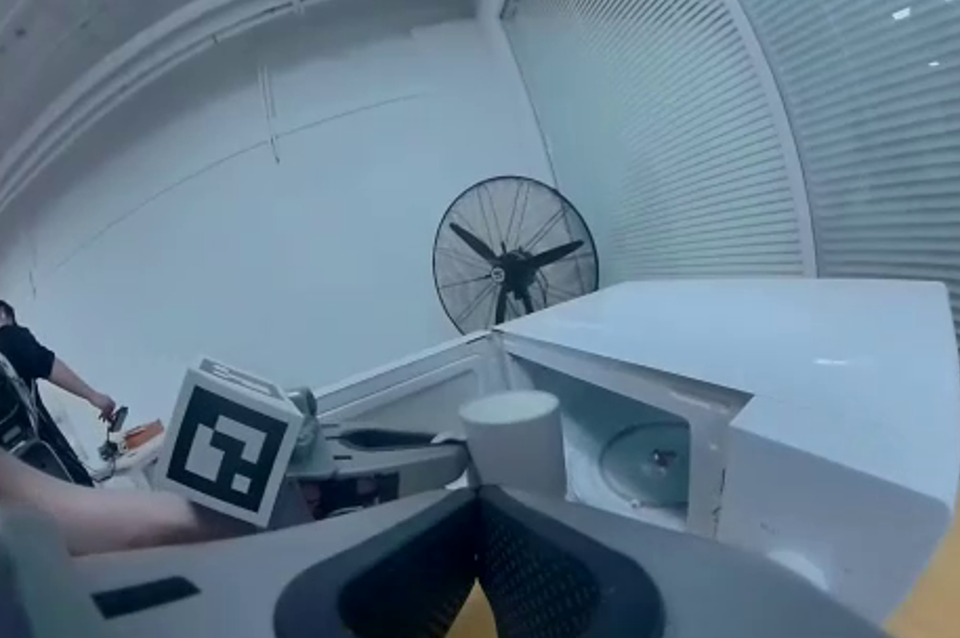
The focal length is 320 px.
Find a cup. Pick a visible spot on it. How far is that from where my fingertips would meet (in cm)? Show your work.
Where the fingertips would meet: at (457, 480), depth ≈ 10.7 cm
Cup: at (511, 433), depth ≈ 21.9 cm
Forward = object depth − fingertip depth = 21.9 − 10.7 = 11.2 cm
Right of the fingertips ≈ 3.1 cm
Down from the fingertips ≈ 2.0 cm
Distance = √(forward² + right² + down²) = √(11.2² + 3.1² + 2.0²) = 11.8 cm
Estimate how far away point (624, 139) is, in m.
0.891
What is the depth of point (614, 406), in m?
0.515
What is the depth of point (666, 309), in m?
0.303
